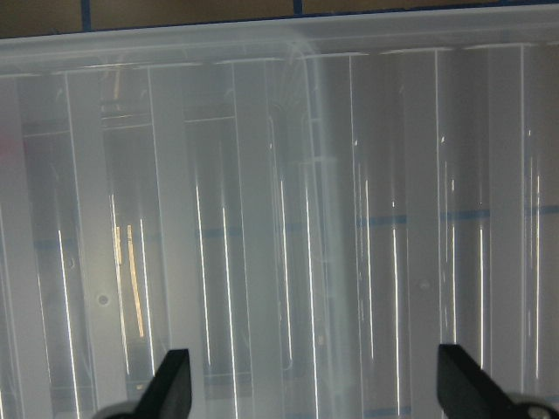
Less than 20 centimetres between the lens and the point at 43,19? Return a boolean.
false
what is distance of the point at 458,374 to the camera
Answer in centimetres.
The depth is 13 centimetres.
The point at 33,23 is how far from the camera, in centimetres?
I'd say 46 centimetres.
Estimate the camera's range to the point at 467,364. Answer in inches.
5 inches or so.
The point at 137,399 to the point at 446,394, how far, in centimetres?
That's roughly 35 centimetres.
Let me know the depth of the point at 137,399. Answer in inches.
16 inches.
